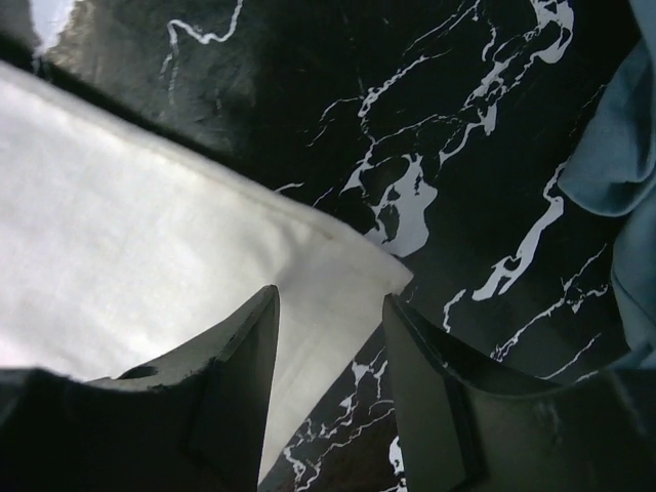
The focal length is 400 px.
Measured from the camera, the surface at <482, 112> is 5 inches away.
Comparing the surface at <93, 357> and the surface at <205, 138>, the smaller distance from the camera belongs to the surface at <205, 138>.
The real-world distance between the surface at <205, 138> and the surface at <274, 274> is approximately 2 inches.
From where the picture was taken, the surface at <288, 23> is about 5 inches away.
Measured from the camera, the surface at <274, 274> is 6 inches away.
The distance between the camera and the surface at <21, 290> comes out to 6 inches.
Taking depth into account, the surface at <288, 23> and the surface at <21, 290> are 5 inches apart.
